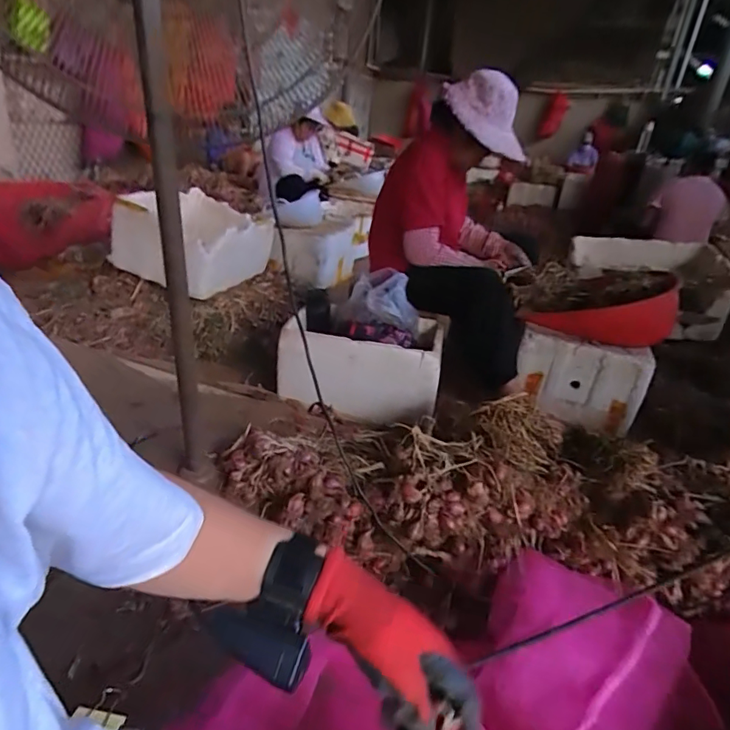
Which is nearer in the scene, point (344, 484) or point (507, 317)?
point (344, 484)

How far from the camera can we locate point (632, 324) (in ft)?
5.087

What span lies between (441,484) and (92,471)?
2.690 ft

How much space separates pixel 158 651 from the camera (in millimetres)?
821

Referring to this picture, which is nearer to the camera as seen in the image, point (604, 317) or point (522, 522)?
point (522, 522)

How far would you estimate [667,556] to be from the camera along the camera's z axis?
0.877m

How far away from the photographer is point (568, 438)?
1.103 metres

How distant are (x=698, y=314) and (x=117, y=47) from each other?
91.87 inches

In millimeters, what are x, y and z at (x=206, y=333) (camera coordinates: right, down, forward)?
(-622, -123, 1891)

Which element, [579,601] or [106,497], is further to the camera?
[579,601]

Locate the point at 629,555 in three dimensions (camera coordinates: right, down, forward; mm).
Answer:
(491, 353, 892)

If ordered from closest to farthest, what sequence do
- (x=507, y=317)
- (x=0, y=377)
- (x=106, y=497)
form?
(x=0, y=377), (x=106, y=497), (x=507, y=317)

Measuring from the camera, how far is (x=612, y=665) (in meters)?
0.697

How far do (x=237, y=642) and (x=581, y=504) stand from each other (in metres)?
0.838

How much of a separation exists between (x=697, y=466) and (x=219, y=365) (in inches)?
59.75

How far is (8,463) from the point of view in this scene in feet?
0.586

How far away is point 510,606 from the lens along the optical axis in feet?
2.603

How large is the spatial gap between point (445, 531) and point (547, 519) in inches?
7.96

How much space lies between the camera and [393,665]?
337 mm

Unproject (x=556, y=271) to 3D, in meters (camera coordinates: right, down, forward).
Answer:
(0.744, -0.363, 1.874)

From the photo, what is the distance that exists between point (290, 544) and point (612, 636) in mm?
618

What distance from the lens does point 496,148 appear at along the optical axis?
4.997 feet

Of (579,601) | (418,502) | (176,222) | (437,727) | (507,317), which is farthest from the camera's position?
(507,317)
